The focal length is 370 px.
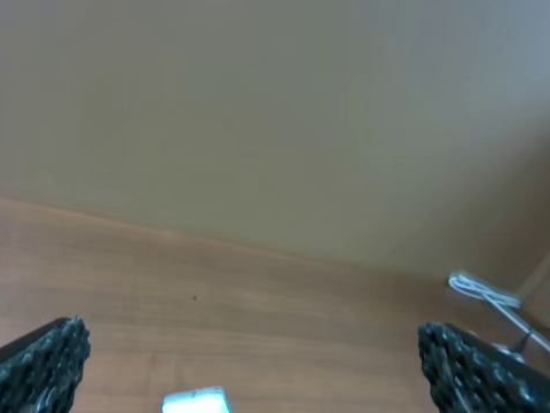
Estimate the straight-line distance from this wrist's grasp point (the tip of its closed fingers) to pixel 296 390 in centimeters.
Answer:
38.7

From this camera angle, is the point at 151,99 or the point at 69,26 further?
the point at 151,99

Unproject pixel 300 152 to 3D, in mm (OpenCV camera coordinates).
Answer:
(44, -96, 659)

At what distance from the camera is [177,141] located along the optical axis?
1.952ft

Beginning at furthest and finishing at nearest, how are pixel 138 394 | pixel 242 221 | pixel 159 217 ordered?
pixel 242 221
pixel 159 217
pixel 138 394

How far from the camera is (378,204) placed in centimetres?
75.9

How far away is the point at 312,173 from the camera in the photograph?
2.248ft

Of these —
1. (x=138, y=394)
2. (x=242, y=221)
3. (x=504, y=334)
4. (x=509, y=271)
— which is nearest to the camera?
(x=138, y=394)

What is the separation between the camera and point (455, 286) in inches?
35.51

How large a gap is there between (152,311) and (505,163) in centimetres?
74.7

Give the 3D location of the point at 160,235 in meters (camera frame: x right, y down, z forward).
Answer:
(-0.189, 0.048, 0.607)

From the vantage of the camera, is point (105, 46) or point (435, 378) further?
point (105, 46)

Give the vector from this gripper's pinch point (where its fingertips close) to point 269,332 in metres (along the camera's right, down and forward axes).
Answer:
(-0.003, 0.137, 0.410)

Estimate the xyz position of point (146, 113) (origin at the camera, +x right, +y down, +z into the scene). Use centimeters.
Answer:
(-19.8, -14.3, 56.2)

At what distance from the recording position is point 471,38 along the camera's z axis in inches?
25.10

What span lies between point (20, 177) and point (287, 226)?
18.18 inches

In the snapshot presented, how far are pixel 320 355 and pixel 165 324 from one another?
21.2 cm

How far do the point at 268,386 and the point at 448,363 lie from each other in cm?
37.7

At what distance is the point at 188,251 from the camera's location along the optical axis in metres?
0.598

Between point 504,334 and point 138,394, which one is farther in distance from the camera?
point 504,334

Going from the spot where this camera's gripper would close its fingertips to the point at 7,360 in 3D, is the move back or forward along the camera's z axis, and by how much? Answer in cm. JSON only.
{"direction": "back", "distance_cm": 2.7}

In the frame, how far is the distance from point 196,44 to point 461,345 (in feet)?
1.788

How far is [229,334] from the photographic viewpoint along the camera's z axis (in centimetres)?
47.4

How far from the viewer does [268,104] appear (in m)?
0.603

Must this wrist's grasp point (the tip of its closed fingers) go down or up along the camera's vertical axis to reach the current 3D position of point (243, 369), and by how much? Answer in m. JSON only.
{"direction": "down", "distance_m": 0.157}

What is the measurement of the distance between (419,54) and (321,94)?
179 mm

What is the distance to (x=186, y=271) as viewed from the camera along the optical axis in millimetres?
550
